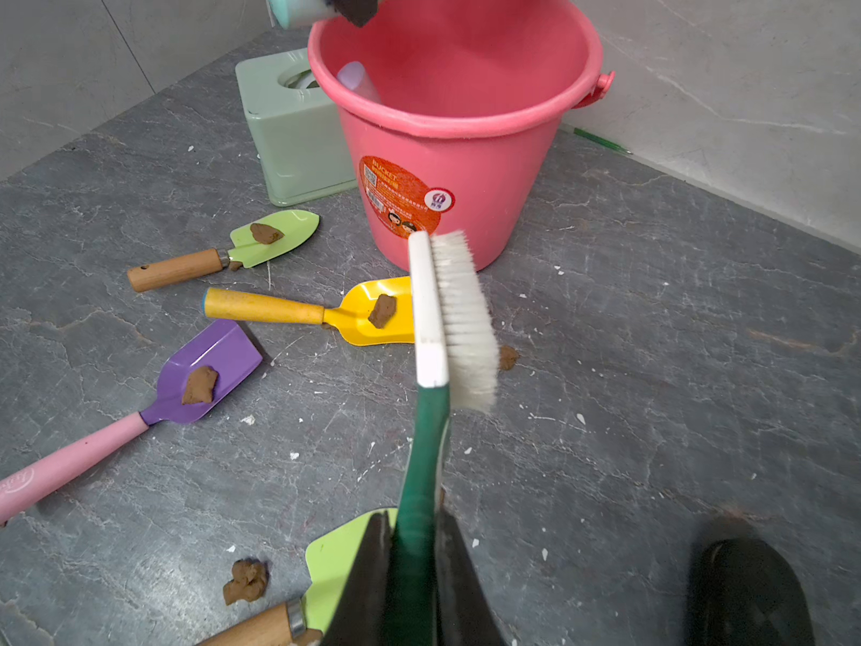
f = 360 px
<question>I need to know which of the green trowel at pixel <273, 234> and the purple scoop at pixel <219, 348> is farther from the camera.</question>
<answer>the green trowel</answer>
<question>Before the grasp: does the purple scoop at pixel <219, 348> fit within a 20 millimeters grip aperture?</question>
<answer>no</answer>
